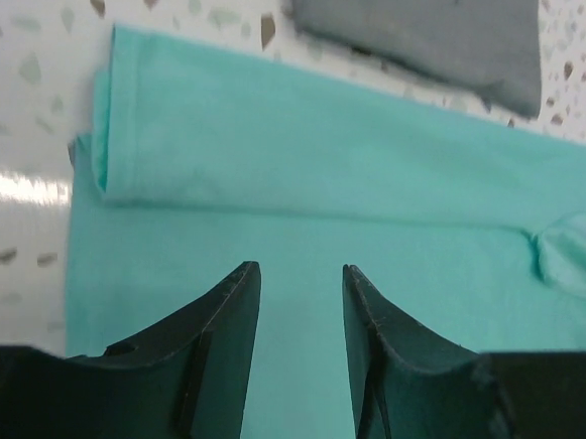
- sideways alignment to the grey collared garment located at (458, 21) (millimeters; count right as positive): 128
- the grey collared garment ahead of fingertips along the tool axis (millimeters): 264
